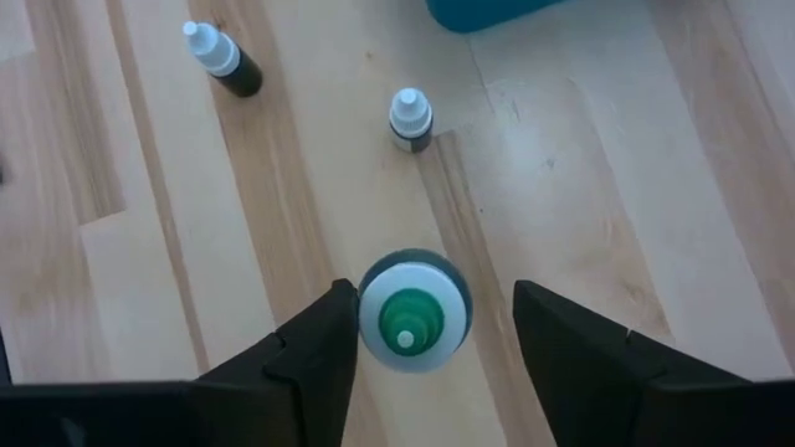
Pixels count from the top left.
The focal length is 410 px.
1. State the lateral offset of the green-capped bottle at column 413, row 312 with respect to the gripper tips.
0.007 meters to the left.
